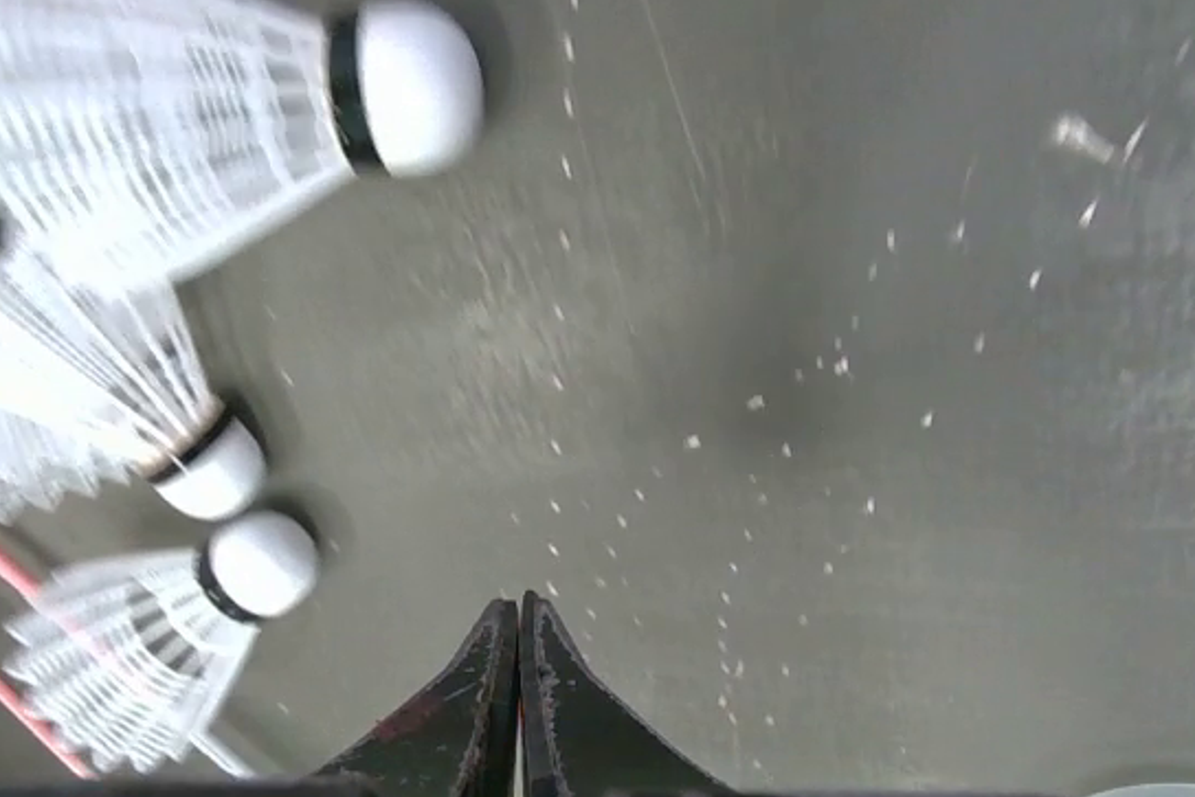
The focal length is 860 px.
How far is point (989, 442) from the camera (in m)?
0.152
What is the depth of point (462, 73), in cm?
14.8
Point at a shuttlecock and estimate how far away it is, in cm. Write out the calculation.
Position in the image: (135, 640)
Opposite edges: (60, 734), (249, 514)
Apparent span = √((249 - 60)² + (734 - 514)²) = 290 px
Actual span ≈ 7.9 cm
Distance from the camera = focal length · actual span / apparent span = 860 · 7.9 / 290 = 23.4 cm
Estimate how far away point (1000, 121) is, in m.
0.129
